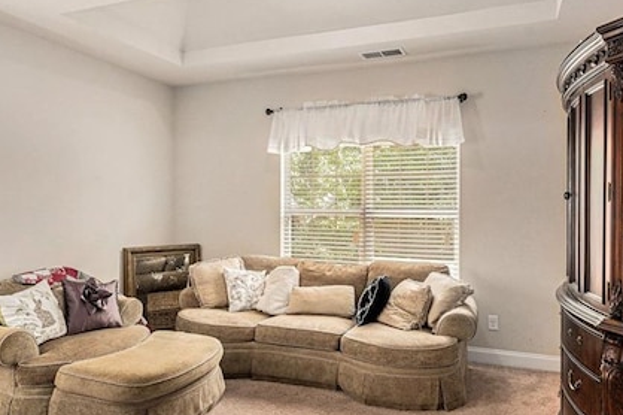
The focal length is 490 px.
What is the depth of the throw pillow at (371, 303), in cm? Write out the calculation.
Edges: (386, 276), (359, 325)
True size ~ 42.9 cm
Size in the image = sqrt((386 - 359)**2 + (325 - 276)**2) = 56 px
Depth = focal length * true size / size in the image = 490 * 42.9 / 56 = 375.4 cm
